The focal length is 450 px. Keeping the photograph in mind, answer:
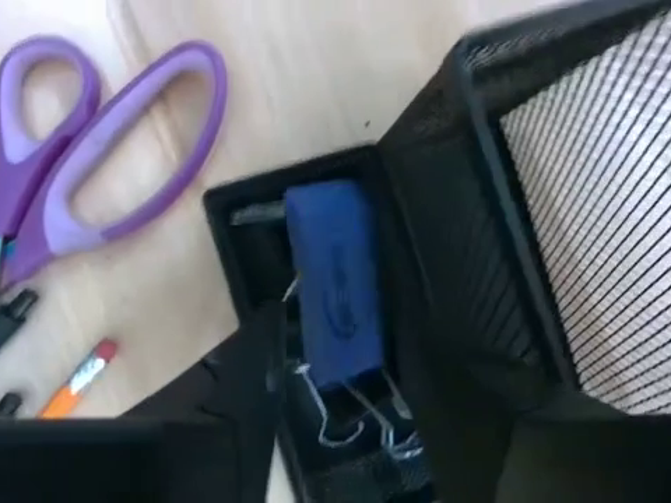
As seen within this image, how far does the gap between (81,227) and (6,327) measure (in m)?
0.043

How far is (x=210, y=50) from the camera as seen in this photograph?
15.4 centimetres

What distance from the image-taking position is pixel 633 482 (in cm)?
4.2

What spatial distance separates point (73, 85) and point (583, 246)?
0.197 metres

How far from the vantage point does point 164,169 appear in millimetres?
160

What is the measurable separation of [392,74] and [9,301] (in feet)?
0.523

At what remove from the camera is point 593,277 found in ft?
0.584

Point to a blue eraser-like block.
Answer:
(334,296)

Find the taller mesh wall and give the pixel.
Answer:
(625, 210)

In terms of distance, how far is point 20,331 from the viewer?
0.506 ft

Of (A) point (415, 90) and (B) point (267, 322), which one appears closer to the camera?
(B) point (267, 322)

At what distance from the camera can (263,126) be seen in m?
0.164

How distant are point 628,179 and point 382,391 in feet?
0.402

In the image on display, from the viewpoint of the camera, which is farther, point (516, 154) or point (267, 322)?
point (516, 154)

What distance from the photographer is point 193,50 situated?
0.152 m

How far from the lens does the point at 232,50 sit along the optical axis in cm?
16.3

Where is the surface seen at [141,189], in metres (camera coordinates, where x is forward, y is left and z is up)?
(0.159, 0.069, 0.022)

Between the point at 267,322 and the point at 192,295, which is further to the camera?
the point at 192,295

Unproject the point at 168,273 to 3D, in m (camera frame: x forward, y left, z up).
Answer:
(0.160, 0.060, -0.008)
